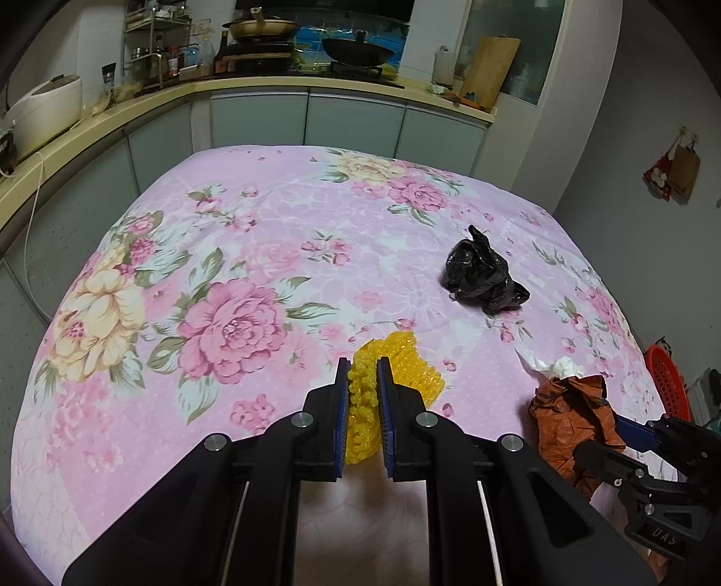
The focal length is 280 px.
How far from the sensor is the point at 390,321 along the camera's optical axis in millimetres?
195

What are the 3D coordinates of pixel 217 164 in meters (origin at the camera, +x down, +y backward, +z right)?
(-0.174, -0.295, -0.184)

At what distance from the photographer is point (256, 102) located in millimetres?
752

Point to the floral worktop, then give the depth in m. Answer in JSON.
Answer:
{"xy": [225, 226], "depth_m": 0.228}

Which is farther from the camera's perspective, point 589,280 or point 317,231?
point 589,280

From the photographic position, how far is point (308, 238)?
0.782ft

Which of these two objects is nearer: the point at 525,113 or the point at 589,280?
the point at 589,280

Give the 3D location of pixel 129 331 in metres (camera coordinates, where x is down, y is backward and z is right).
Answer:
(0.023, -0.145, -0.163)

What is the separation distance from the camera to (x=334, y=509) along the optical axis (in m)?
0.108

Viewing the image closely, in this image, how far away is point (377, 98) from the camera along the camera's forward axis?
82.1 cm

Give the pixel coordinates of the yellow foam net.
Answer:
(397, 361)

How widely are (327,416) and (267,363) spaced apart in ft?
0.286

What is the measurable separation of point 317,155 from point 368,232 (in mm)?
178

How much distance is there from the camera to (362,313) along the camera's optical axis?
0.195m

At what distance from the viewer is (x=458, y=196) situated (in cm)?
35.0

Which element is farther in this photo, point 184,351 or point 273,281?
point 273,281

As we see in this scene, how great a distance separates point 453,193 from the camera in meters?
0.353

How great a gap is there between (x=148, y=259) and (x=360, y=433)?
0.722 feet

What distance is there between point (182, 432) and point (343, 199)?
10.35 inches
